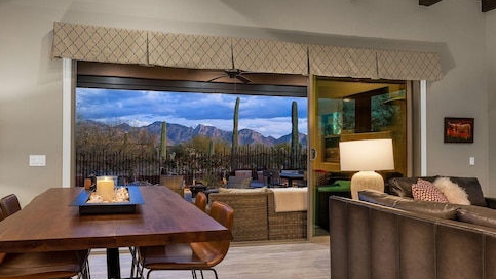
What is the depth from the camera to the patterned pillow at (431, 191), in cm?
333.4
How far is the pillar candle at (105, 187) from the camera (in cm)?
193.3
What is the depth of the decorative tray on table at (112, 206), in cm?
177.4
